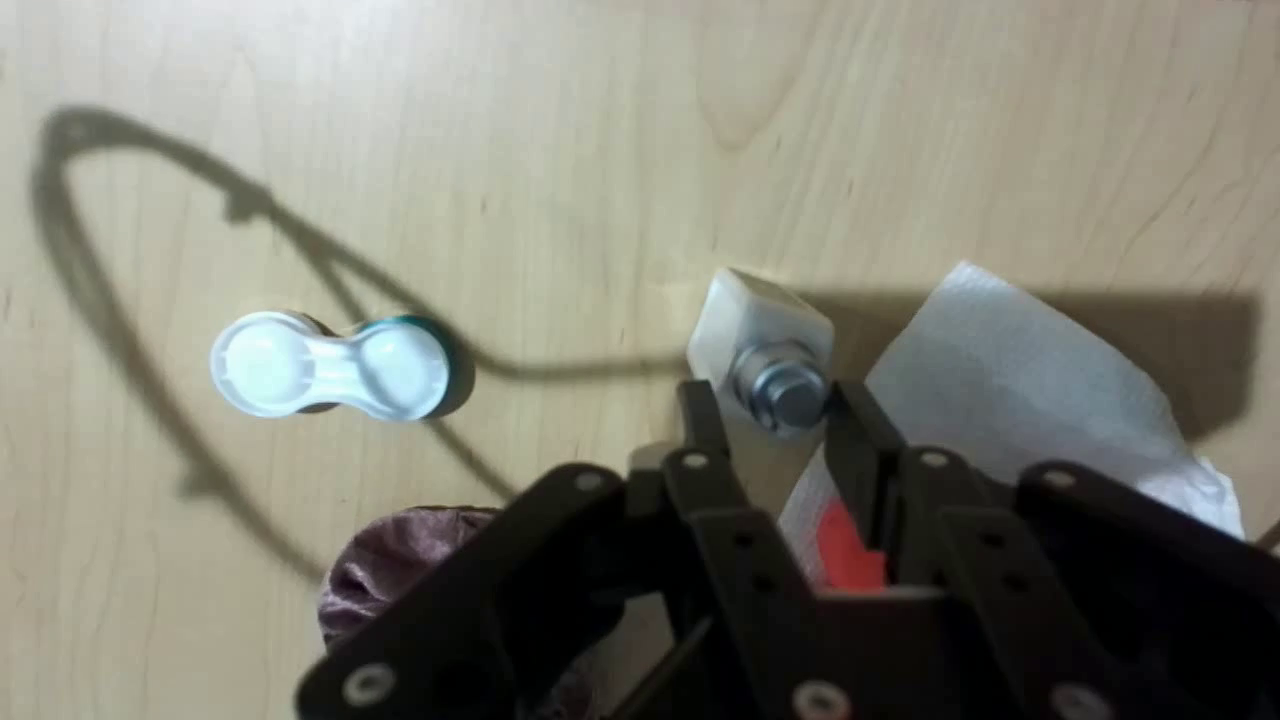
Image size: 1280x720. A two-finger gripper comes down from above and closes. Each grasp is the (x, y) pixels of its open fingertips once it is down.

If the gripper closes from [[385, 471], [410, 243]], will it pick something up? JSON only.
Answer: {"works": true}

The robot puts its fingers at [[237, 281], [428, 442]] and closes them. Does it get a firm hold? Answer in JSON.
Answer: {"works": true}

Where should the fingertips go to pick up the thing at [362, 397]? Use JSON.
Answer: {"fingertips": [[342, 255], [344, 457]]}

